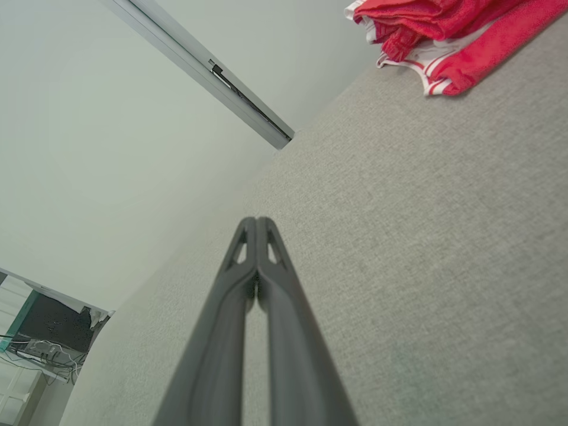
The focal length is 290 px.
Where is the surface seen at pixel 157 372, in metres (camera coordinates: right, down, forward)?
(-0.144, 0.183, 0.318)

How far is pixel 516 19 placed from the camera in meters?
0.212

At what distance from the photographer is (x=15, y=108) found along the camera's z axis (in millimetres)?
603

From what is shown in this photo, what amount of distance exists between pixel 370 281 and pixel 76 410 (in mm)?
579

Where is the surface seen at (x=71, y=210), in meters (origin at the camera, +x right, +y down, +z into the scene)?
(-0.629, -0.006, 0.799)

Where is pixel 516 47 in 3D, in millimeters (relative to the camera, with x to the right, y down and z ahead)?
(163, -116, 207)

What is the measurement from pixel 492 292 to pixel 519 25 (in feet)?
0.640

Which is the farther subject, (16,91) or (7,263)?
(7,263)

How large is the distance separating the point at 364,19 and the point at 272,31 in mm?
318

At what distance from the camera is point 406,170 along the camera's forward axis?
222 mm

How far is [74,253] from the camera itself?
0.909 metres

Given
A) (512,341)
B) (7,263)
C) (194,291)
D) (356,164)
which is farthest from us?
(7,263)

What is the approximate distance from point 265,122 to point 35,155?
60.0cm

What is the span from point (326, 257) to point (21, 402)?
317.7 cm

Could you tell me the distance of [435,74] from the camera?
0.788 ft

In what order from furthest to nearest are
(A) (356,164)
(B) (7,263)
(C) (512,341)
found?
(B) (7,263)
(A) (356,164)
(C) (512,341)

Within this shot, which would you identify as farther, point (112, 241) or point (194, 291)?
point (112, 241)

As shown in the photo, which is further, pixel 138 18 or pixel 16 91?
pixel 16 91

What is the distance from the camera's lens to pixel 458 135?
20.6 centimetres

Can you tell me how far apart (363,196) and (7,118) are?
842 millimetres

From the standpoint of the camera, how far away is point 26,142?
0.656 meters

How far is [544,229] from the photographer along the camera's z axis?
0.145m

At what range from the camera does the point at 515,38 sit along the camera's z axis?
206 mm
